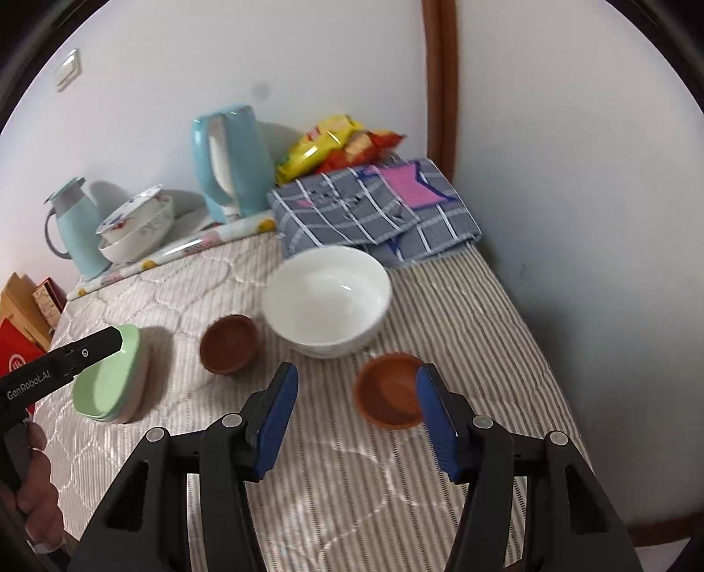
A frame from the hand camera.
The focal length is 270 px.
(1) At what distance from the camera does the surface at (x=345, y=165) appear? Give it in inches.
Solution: 15.3in
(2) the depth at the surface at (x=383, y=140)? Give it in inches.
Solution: 15.2in
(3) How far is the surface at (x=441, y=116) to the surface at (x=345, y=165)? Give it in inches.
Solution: 11.2in
